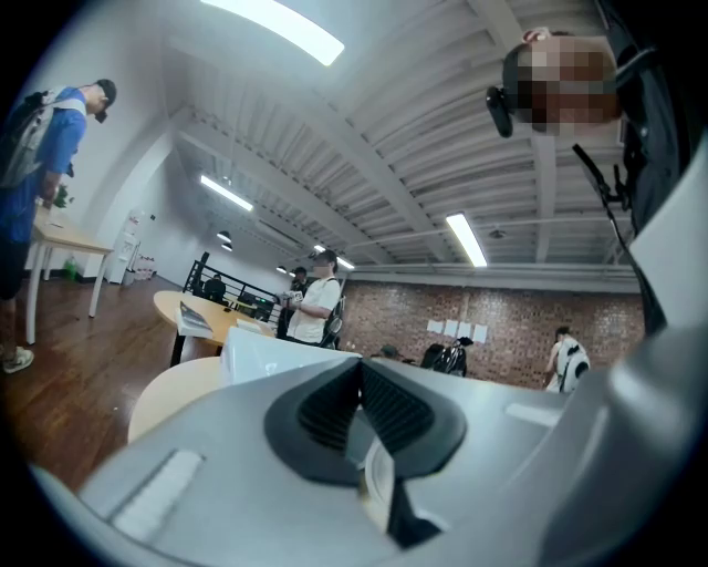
I want the one farther from the camera, point column 346, row 166 or point column 291, row 233. Answer: point column 291, row 233
Figure out whether point column 403, row 343 or point column 256, row 158 is nearer the camera. Answer: point column 256, row 158
What depth would a depth sensor at the camera report for point column 283, row 271, in cm? Answer: ~462 cm
What's the depth to point column 489, row 337, in cm? Answer: ~205 cm
Please tell me the depth of point column 235, row 317 as seen from the camera. In cm, please. Answer: ~121 cm
